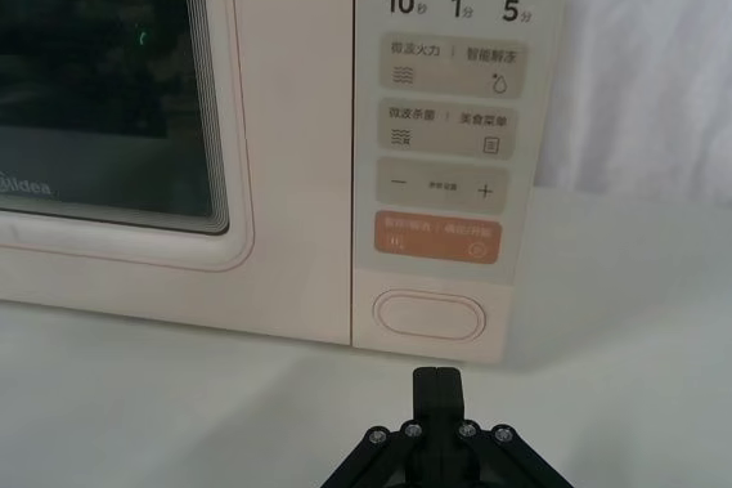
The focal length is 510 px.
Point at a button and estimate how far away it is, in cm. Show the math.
Location: (431, 316)
Edges: (374, 309), (485, 321)
Span in the image = √((485 − 374)² + (321 − 309)²) = 112 px
Physical span ≈ 5.6 cm
Depth = focal length × physical span / span in the image = 510 × 5.6 / 112 = 25.5 cm
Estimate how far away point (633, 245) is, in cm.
41.5
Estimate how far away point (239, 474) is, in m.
0.219
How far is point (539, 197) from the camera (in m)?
0.482
